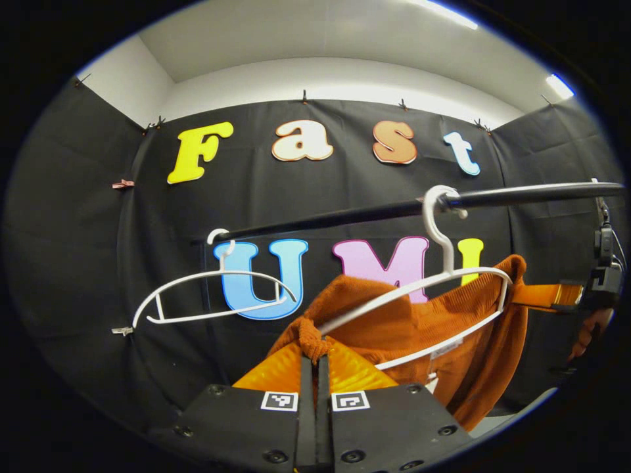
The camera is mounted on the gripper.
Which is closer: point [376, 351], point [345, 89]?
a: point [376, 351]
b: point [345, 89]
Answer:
a
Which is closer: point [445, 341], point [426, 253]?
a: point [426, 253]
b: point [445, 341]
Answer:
b
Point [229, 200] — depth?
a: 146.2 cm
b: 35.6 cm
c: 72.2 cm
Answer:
c
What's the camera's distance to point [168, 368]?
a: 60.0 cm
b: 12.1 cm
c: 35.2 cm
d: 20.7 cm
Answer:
a
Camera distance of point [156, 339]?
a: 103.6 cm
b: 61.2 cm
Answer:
b
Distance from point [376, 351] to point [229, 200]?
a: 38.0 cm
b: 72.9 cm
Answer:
b
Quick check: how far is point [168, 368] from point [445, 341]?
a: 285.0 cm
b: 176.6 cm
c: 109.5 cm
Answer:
c
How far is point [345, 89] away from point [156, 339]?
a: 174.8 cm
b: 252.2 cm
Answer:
a
